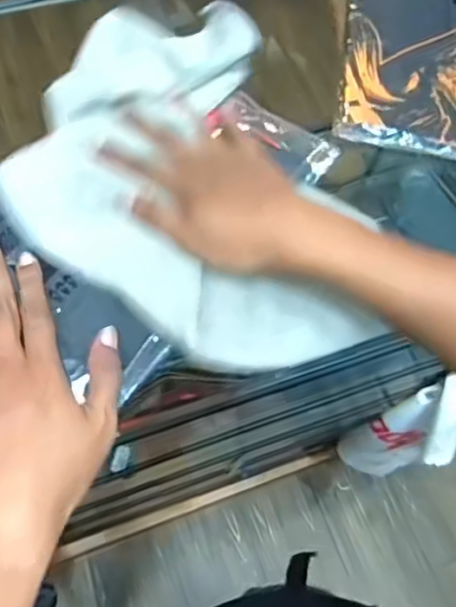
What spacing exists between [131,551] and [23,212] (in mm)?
1172

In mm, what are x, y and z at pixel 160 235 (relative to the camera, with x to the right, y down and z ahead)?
(-50, -50, 422)

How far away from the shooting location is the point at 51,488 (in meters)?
0.34

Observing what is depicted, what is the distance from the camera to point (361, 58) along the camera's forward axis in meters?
0.54

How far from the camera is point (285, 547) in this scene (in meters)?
1.47

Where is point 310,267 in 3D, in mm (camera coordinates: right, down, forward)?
(52, -25, 401)

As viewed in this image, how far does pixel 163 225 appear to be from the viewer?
42.5 centimetres

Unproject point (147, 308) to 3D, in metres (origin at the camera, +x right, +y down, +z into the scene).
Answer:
(-0.056, 0.002, 0.404)

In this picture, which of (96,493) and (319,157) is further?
(96,493)

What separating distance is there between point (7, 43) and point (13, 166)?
1.86 meters

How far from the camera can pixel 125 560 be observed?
1409 millimetres

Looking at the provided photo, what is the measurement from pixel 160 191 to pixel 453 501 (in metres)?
1.37

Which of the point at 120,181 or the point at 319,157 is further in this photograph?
the point at 319,157

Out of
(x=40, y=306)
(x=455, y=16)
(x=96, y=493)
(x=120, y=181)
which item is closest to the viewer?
(x=40, y=306)

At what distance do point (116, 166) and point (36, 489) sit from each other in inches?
9.34

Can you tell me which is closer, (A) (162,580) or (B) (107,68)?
(B) (107,68)

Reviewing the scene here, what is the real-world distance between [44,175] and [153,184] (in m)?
0.08

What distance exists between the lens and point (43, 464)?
0.34 m

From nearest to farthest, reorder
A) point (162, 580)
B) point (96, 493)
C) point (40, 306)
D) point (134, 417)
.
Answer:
point (40, 306)
point (134, 417)
point (96, 493)
point (162, 580)

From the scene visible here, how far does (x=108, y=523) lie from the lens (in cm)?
123.9

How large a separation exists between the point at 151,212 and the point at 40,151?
0.334ft

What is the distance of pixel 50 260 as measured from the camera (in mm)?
416

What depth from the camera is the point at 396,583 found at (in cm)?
149.5
